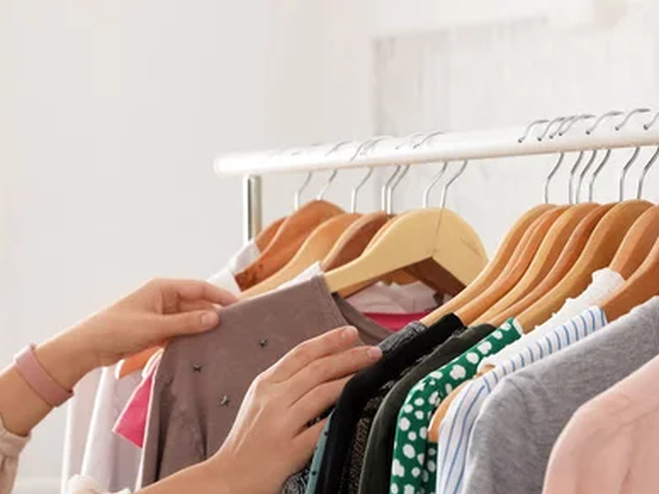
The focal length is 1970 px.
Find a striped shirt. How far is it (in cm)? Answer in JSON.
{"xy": [464, 432], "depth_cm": 149.3}
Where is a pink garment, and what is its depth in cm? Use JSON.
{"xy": [138, 408], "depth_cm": 190.3}
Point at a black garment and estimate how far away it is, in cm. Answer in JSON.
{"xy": [303, 476], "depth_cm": 173.8}
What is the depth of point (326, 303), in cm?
185.7
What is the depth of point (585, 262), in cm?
171.5
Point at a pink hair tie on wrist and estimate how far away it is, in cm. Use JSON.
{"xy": [39, 379], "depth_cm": 196.4}
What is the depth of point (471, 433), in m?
1.478
